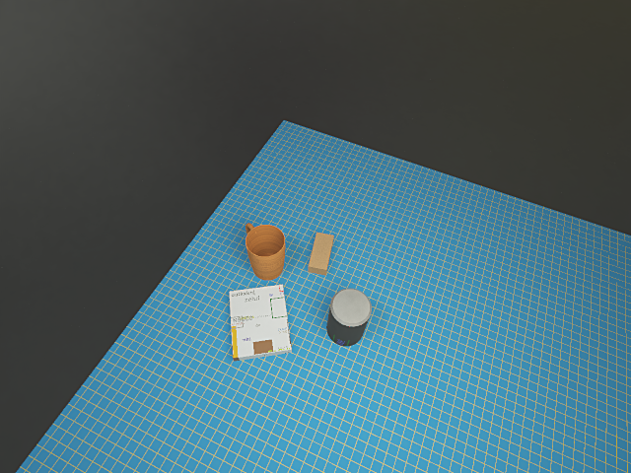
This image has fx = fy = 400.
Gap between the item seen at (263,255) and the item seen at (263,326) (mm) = 21
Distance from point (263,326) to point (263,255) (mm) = 171
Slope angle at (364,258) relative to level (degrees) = 0
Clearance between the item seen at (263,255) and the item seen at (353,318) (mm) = 138
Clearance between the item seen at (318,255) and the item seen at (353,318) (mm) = 88
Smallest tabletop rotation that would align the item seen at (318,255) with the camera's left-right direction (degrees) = 79
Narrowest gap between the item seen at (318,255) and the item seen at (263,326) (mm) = 66
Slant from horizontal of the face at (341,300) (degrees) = 1
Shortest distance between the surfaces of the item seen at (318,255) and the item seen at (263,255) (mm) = 51
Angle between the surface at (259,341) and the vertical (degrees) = 90
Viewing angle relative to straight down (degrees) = 35
